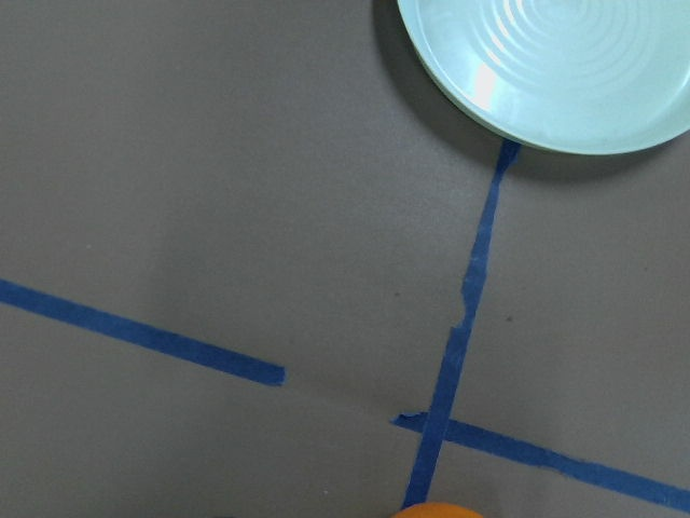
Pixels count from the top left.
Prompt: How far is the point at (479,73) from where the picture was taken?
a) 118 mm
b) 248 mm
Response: b

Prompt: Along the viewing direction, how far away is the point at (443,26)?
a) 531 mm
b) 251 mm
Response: b

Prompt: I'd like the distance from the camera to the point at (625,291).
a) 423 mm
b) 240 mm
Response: b

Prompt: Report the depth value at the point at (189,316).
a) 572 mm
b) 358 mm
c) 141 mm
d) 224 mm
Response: d

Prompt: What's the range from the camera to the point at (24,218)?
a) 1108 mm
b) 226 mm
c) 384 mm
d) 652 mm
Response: b

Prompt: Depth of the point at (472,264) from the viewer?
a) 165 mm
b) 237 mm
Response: b

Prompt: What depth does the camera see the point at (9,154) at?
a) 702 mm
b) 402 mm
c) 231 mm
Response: c

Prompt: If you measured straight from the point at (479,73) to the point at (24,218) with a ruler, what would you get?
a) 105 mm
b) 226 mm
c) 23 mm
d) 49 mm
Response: b

